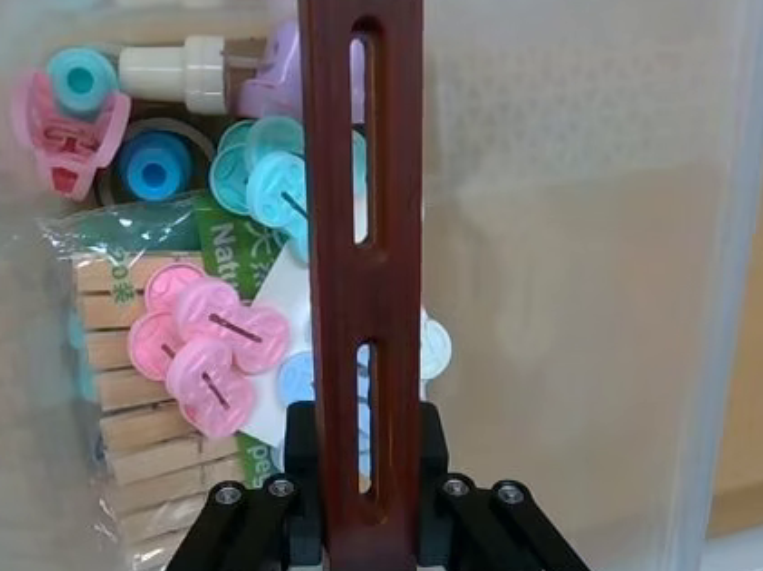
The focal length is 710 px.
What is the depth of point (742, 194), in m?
0.34
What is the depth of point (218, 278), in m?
0.26
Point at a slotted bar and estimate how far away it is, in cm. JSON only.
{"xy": [363, 526], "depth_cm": 15.6}
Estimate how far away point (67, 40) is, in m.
0.26
